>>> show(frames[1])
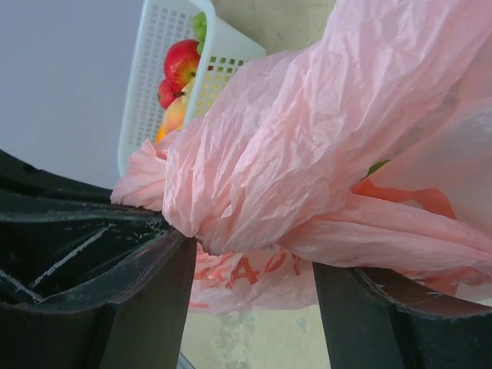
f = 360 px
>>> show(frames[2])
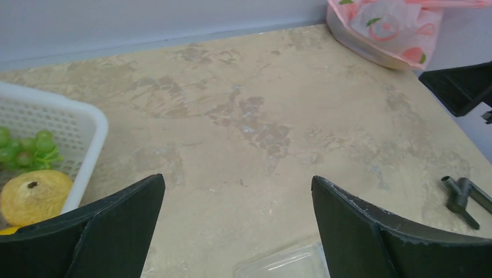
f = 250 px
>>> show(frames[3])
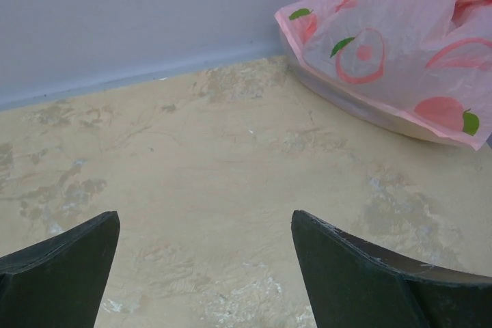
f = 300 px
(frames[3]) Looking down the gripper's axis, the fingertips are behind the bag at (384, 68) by 8 in.
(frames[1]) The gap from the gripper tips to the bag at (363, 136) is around 3 in.
